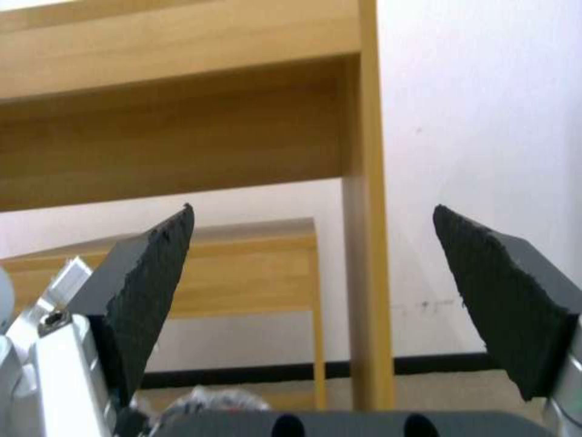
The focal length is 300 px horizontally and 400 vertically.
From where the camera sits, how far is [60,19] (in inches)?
16.91

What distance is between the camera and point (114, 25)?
424mm

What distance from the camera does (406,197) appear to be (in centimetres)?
108.5

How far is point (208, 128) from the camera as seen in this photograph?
2.450 feet

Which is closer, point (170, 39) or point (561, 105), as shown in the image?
point (170, 39)

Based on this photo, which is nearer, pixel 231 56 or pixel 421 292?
pixel 231 56

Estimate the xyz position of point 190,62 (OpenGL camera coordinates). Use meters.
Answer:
(-0.146, 0.167, -0.419)

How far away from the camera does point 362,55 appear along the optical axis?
398 millimetres

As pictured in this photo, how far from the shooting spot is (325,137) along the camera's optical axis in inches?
28.56

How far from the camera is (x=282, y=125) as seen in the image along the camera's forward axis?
0.727 m

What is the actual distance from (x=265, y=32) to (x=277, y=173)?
1.155 feet

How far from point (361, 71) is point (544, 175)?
3.401 feet

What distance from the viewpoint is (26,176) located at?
80.4 centimetres

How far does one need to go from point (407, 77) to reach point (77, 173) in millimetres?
1079

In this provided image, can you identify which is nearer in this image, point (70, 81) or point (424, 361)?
point (70, 81)

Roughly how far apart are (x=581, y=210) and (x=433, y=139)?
0.555 metres

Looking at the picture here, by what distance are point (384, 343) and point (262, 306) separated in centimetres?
18.9

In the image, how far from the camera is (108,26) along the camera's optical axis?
424 millimetres

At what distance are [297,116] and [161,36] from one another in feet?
1.182

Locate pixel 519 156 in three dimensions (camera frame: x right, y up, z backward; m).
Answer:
(0.821, 0.163, -1.045)

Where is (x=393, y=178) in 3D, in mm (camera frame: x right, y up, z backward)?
(375, 109, -1083)
